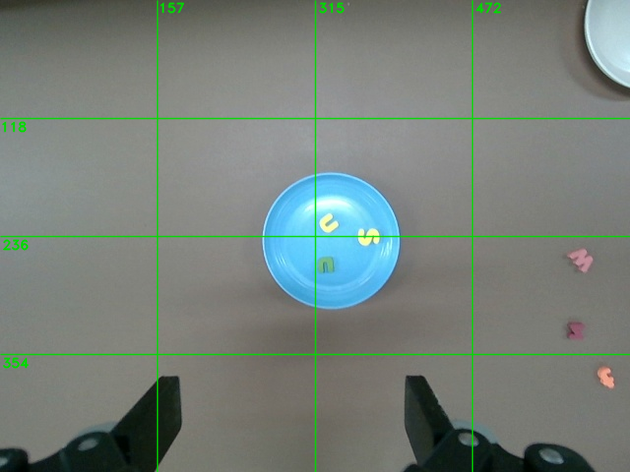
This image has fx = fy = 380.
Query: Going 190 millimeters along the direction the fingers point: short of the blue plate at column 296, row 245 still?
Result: Yes
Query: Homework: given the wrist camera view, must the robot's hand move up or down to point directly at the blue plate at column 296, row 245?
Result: Move up in the image.
